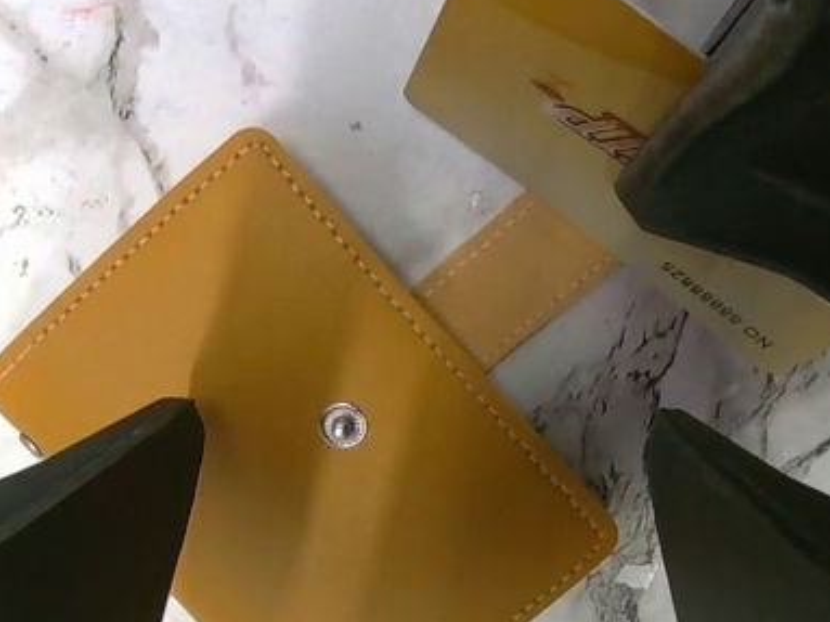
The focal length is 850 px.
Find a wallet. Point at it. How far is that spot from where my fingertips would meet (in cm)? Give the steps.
Where the fingertips would meet: pixel (415, 429), depth ≈ 14.9 cm
Wallet: pixel (386, 519), depth ≈ 16.2 cm
Ahead = object depth - fingertip depth = 16.2 - 14.9 = 1.3 cm
Right of the fingertips ≈ -0.6 cm
Down from the fingertips ≈ 1.9 cm
Straight-line distance = √(ahead² + right² + down²) = √(1.3² + (-0.6)² + 1.9²) = 2.4 cm
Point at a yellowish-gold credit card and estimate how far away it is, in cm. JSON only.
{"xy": [545, 72], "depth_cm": 12.2}
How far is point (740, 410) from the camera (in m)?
0.161
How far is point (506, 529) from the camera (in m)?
0.161
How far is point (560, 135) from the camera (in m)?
0.134
